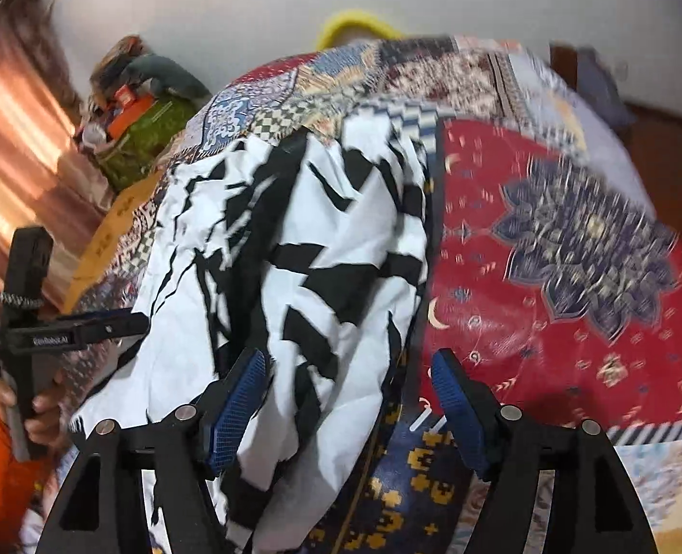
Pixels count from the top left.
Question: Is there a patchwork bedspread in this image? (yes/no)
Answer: Yes.

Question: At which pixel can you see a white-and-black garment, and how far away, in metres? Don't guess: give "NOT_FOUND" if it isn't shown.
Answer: (306,260), 0.151 meters

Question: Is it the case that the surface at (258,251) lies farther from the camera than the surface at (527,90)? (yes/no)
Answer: No.

